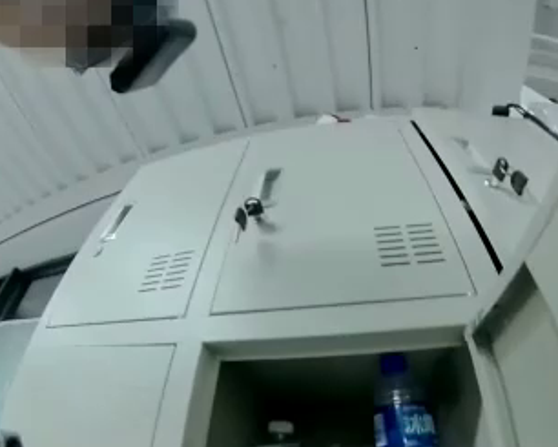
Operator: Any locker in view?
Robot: Yes.
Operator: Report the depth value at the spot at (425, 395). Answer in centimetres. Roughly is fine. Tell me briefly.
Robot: The camera is 22 cm from the spot at (425, 395).
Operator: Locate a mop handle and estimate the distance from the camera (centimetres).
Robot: I can't tell, because I don't see any mop handle.
